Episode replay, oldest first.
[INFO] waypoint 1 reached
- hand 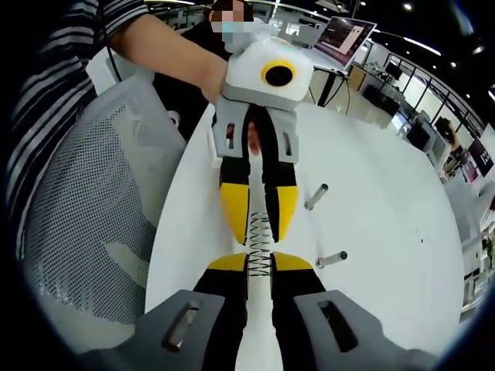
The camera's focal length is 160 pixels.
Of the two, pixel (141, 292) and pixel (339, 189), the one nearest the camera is pixel (141, 292).
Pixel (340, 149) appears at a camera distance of 370 mm.
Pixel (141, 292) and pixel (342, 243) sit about 327 mm from each other.
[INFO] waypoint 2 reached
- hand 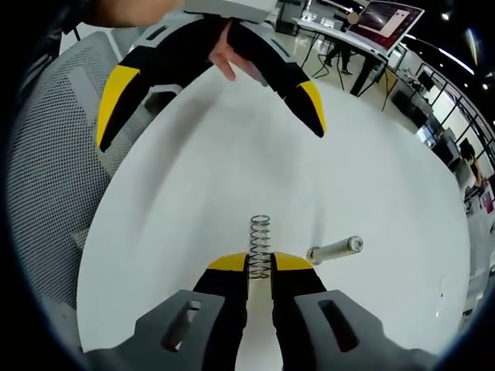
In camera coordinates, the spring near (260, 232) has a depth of 134 mm.
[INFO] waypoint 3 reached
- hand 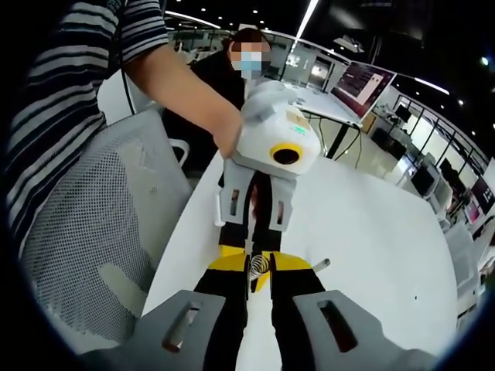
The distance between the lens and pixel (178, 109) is 207 mm.
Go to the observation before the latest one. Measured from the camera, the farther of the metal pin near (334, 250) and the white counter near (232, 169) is the white counter.
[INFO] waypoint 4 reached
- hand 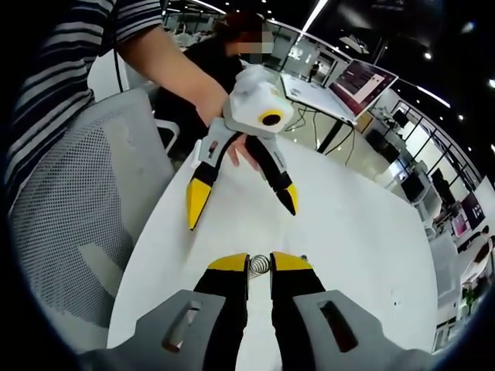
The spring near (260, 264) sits 117 mm from the camera.
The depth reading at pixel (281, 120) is 191 mm.
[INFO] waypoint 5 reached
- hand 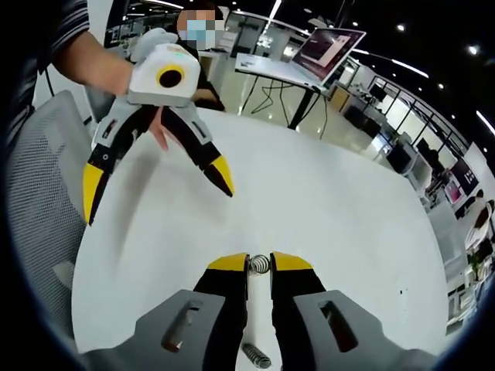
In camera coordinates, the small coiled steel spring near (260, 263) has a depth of 116 mm.
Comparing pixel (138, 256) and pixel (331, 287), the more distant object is pixel (331, 287).
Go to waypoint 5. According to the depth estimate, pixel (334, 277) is 197 mm from the camera.
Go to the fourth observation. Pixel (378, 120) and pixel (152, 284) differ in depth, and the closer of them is pixel (152, 284).
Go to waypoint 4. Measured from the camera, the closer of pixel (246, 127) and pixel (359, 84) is pixel (246, 127).
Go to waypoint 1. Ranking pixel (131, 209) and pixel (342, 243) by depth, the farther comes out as pixel (342, 243).
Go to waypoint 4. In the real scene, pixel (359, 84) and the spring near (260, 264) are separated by 695 mm, point to point.
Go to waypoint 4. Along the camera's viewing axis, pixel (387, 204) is 491 mm out.
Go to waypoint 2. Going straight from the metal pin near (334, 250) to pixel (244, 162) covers 119 mm.
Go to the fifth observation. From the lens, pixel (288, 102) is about 2696 mm away.
